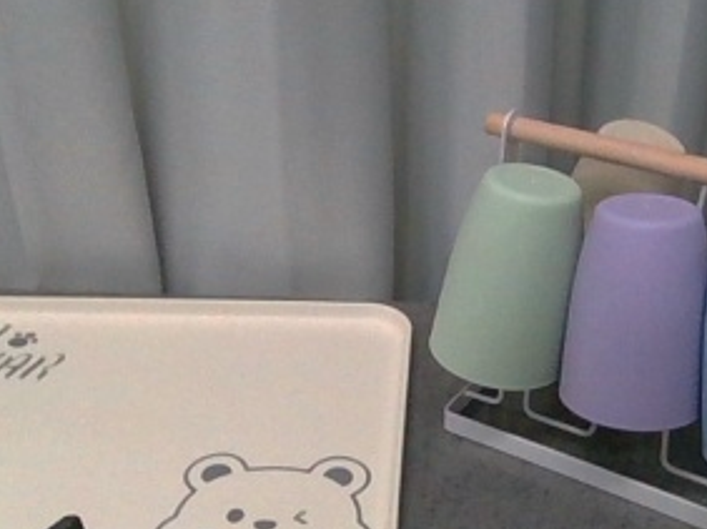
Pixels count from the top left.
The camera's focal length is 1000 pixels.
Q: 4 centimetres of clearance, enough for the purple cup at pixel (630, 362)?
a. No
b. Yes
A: a
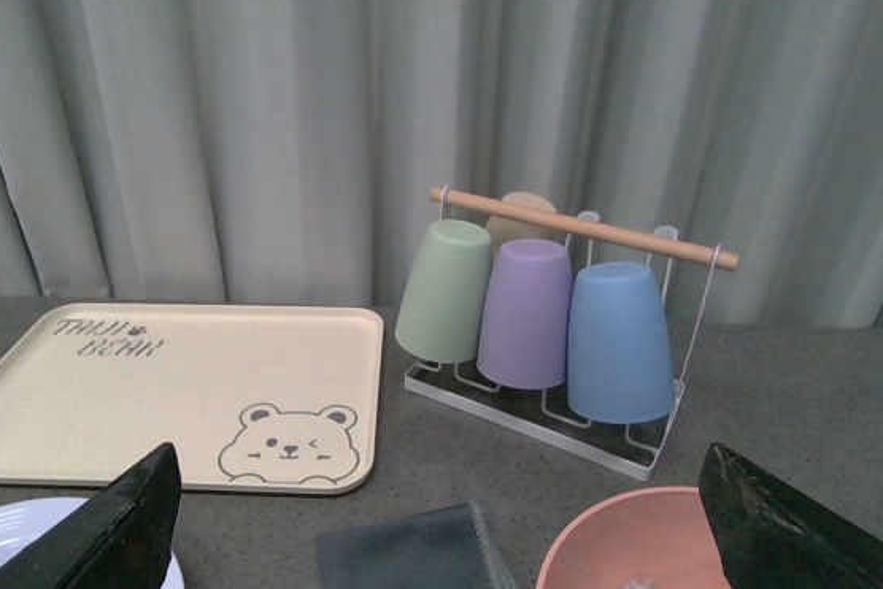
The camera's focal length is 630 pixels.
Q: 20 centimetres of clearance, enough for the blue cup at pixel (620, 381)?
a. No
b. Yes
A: b
